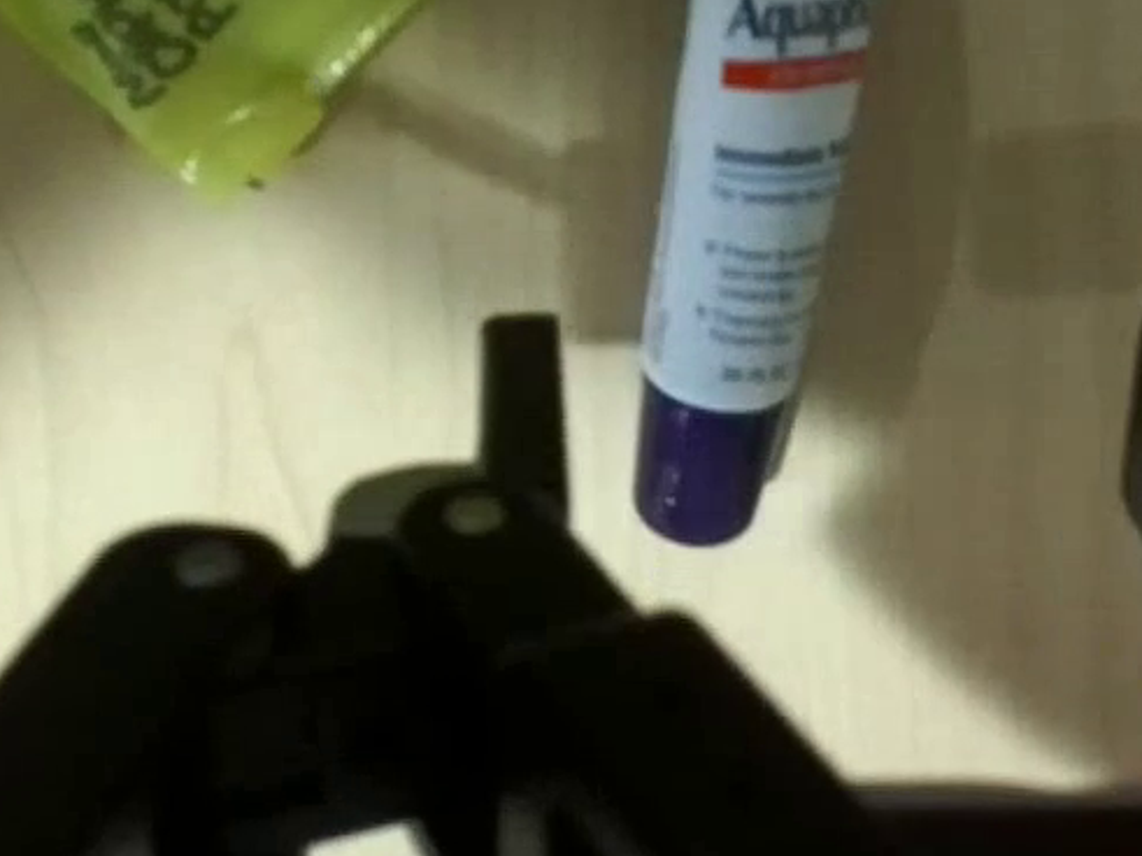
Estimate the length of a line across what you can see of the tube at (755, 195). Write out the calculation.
Physical size ≈ 1.9 cm
Edges: (667, 177), (831, 212)
Size in pixels = √((831 − 667)² + (212 − 177)²) = 168 px
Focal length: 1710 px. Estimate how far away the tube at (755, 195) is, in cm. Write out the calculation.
Distance from the camera = focal length × physical size ÷ size in pixels = 1710 × 1.9 ÷ 168 = 19.3 cm
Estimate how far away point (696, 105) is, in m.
0.19
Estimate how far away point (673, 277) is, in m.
0.20
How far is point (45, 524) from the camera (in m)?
0.22
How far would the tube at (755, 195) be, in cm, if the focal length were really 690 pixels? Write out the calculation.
Distance from the camera = focal length × physical size ÷ size in pixels = 690 × 1.9 ÷ 168 = 7.8 cm
